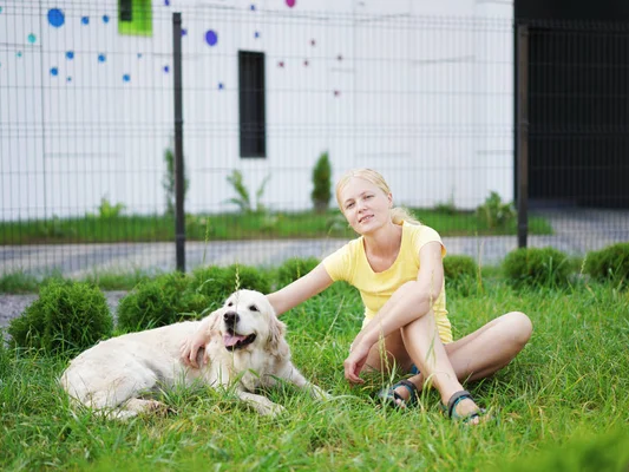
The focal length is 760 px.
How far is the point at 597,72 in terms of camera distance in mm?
16043

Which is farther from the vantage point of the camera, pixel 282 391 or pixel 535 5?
pixel 535 5

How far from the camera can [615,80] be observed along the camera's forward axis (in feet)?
52.5

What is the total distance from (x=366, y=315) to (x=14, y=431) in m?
1.84

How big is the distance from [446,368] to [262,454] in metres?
1.00

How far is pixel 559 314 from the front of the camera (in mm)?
5232

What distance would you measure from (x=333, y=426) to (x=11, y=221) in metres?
6.95

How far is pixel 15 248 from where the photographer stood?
10167 millimetres

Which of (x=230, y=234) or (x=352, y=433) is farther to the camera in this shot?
(x=230, y=234)

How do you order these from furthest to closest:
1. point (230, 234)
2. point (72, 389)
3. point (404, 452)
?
point (230, 234) → point (72, 389) → point (404, 452)

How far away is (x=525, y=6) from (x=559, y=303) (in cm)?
1356

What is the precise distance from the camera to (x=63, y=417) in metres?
3.29

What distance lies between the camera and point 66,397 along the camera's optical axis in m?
3.49

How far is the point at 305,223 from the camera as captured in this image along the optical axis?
12.0 metres

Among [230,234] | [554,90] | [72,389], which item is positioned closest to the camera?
[72,389]

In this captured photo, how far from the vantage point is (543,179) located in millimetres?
17565

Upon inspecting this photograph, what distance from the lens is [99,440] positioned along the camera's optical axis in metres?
2.95

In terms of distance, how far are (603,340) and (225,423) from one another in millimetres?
2398

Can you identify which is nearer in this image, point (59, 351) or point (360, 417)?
point (360, 417)

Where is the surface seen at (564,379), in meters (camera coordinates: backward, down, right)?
(-3.80, 0.72, 1.26)

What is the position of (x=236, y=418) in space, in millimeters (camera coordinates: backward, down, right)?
(-3276, 785, -335)

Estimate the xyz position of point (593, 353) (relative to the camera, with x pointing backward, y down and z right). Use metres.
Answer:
(-4.20, 0.65, 1.54)

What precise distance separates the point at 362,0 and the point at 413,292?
11948 millimetres
